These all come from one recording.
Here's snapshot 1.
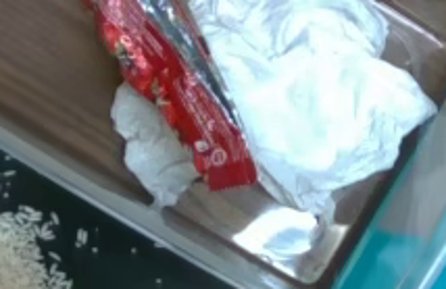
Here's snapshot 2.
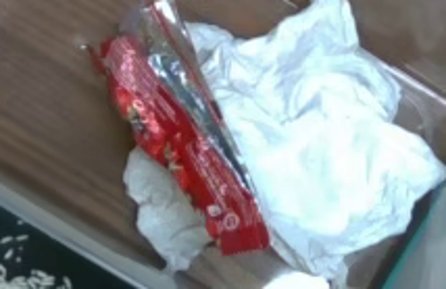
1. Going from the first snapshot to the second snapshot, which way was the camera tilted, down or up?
up
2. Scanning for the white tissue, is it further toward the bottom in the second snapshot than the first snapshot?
yes
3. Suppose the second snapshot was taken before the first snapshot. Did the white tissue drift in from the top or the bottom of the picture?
the bottom
